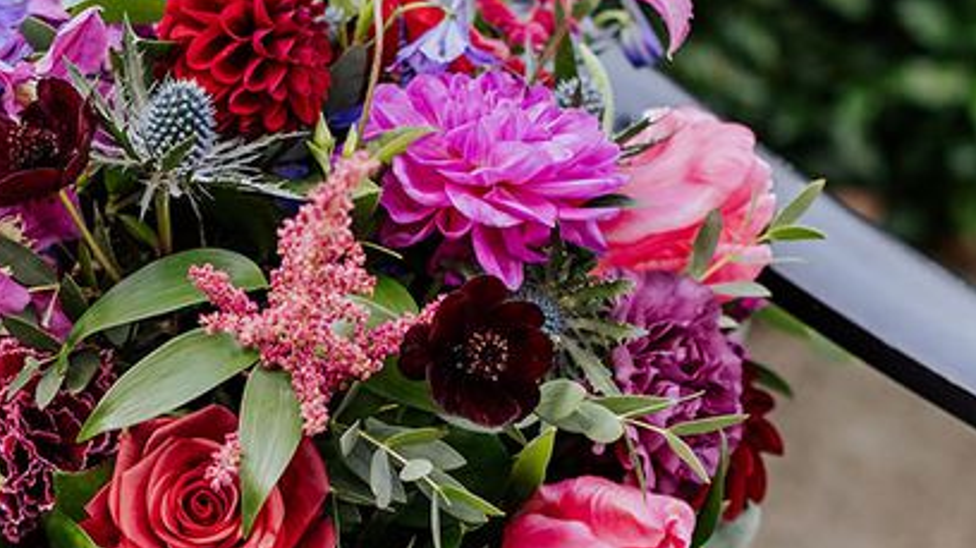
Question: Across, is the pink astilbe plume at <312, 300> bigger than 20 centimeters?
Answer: No.

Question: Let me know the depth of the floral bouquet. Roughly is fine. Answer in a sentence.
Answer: The depth is 94 centimeters.

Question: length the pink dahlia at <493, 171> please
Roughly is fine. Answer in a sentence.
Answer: It comes to about 8 centimeters.

